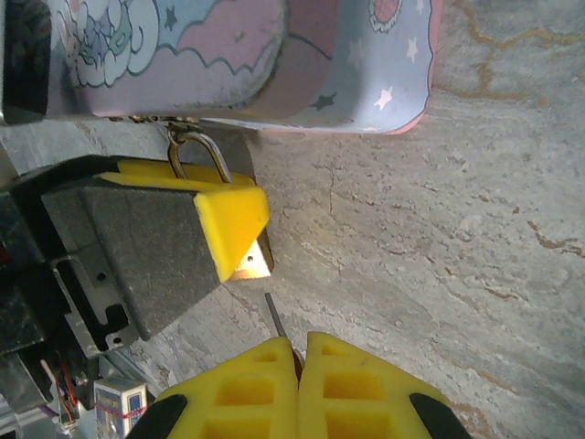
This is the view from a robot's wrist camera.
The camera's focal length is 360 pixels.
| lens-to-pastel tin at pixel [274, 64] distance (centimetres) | 6.5 |
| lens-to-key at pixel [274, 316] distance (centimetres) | 17.6 |
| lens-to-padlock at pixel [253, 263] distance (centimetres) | 15.9 |
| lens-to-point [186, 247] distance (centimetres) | 10.0 |
